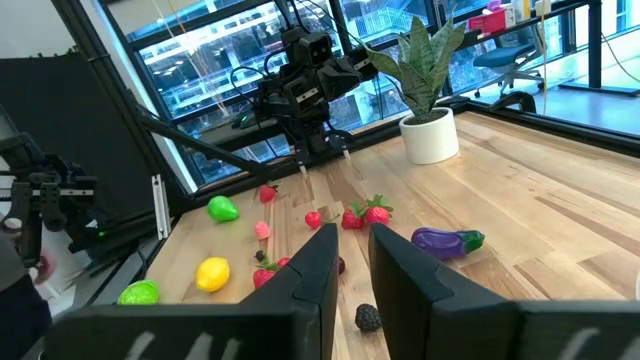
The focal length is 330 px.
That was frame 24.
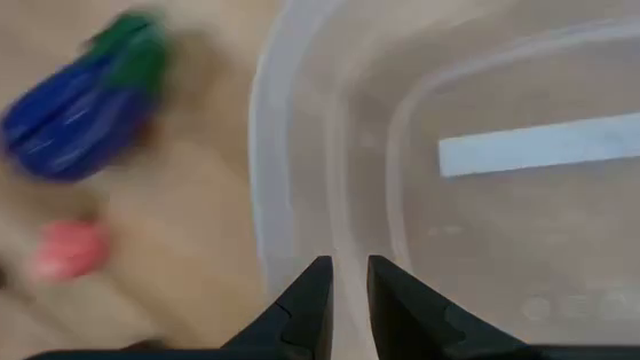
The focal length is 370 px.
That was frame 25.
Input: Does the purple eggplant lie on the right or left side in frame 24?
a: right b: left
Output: a
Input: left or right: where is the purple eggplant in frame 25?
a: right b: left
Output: b
